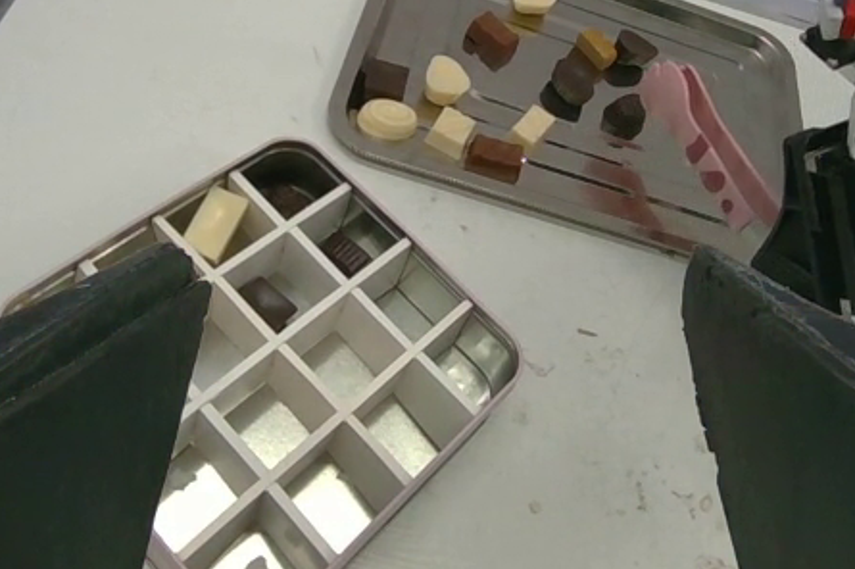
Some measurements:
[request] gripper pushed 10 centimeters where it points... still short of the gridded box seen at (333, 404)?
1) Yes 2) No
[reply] 2
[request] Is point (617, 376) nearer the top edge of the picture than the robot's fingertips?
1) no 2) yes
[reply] 1
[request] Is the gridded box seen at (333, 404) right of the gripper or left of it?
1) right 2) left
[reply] 2
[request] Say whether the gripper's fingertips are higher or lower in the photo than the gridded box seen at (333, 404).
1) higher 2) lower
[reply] 1
